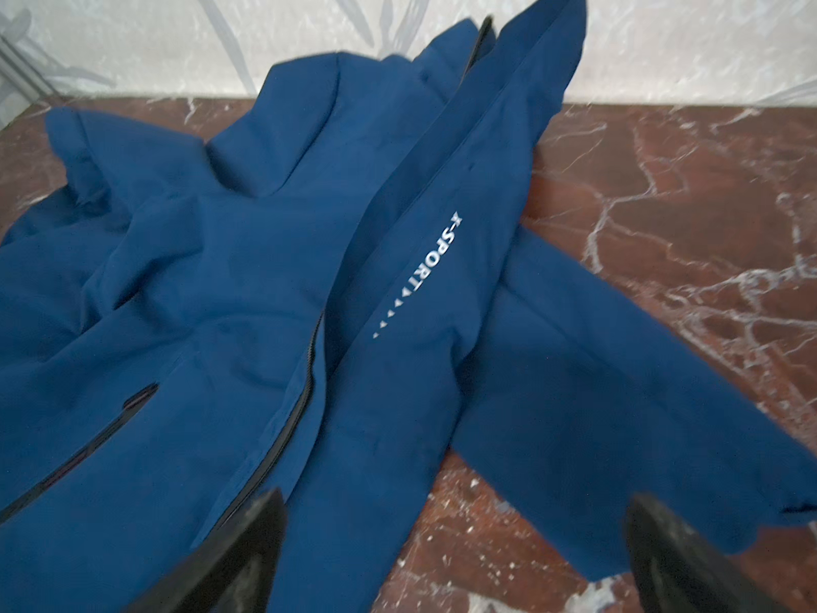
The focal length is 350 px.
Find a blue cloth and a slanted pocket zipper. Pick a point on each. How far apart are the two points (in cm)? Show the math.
Blue cloth: pixel (345, 209), depth ≈ 26.2 cm
Slanted pocket zipper: pixel (130, 407), depth ≈ 25.8 cm
Offset in the image plane ≈ 21.1 cm
Depth offset = 26.2 − 25.8 = 0.4 cm
Total distance = √(offset in the image plane² + depth offset²) = √(21.1² + 0.4²) = 21.1 cm
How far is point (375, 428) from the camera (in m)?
0.22
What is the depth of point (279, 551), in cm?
9.2
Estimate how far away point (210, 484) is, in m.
0.22
